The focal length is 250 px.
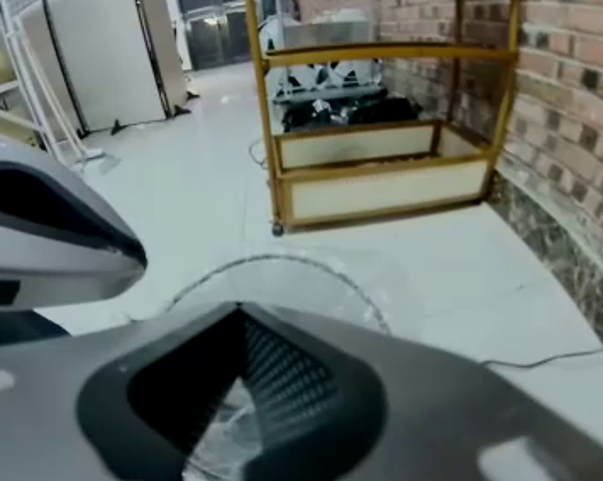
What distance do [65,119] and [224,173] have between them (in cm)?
86.7

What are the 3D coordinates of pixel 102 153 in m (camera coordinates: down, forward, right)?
(-0.429, 1.031, -1.041)

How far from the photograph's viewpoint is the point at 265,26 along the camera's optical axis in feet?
3.19

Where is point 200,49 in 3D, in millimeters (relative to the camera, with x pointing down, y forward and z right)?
(-3632, 3757, -1805)

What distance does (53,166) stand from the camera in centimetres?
9.2

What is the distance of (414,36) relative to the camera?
2.873 ft

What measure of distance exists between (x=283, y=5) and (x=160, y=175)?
311.7 cm

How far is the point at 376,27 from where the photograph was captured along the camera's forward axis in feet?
3.54

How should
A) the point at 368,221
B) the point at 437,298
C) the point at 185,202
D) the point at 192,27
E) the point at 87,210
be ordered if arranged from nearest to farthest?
1. the point at 87,210
2. the point at 437,298
3. the point at 368,221
4. the point at 185,202
5. the point at 192,27

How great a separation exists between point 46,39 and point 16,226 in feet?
8.43

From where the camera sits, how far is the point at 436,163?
629 mm

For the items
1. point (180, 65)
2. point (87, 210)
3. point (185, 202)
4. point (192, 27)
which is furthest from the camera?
point (192, 27)

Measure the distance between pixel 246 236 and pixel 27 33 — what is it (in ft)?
8.46

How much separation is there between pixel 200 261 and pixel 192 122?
135.9 cm

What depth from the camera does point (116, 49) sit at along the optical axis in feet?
3.93

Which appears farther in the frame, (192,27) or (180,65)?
(192,27)

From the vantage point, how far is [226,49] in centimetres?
386.7

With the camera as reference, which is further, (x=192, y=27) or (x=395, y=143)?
(x=192, y=27)

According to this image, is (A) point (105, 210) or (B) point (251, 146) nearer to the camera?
(A) point (105, 210)

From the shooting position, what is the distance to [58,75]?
1.20 m

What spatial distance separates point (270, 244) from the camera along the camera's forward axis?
692mm

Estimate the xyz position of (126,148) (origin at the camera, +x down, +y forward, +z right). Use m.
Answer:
(-0.564, 1.310, -1.113)

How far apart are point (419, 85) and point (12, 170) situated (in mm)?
1287
